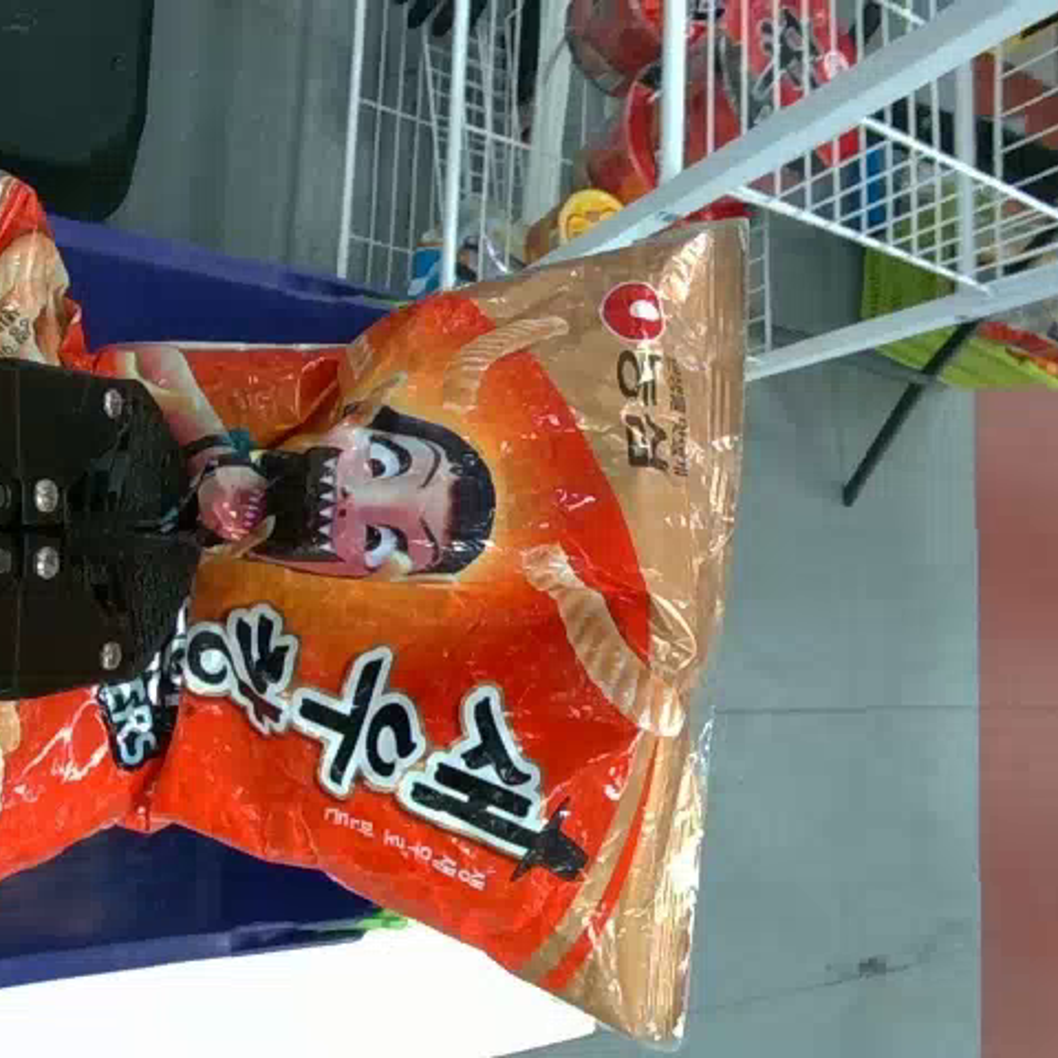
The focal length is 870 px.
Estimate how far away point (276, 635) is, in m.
0.178
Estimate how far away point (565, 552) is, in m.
0.158
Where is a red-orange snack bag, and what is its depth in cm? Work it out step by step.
Pixel: (457, 611)
Edge pixels: (191, 625), (713, 632)
Apparent size = √((713 - 191)² + (632 - 625)²) = 522 px
Actual size ≈ 10.8 cm
Depth = focal length × actual size / apparent size = 870 × 10.8 / 522 = 18.0 cm
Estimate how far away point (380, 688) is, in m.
0.171
